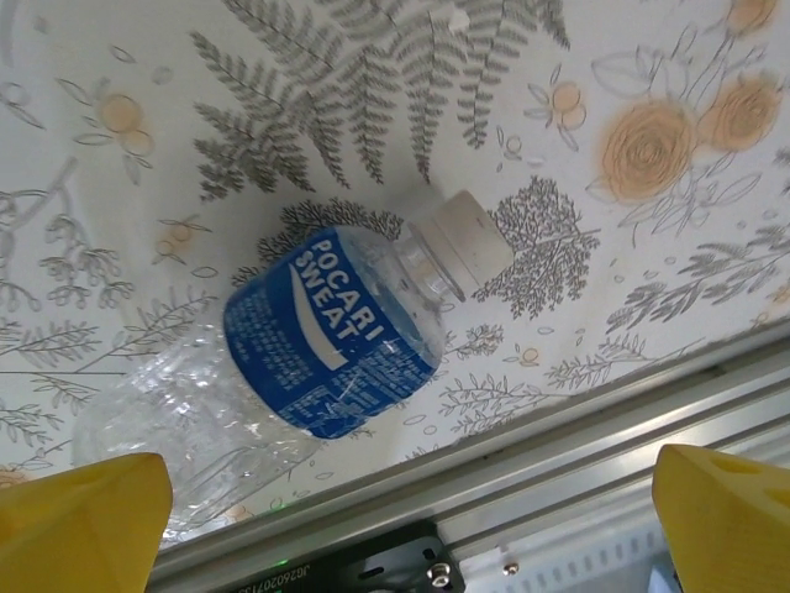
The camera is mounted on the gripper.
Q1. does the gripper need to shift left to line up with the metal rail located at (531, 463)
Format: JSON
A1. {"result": false}

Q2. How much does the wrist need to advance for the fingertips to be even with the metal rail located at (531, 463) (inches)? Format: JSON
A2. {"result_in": 5}

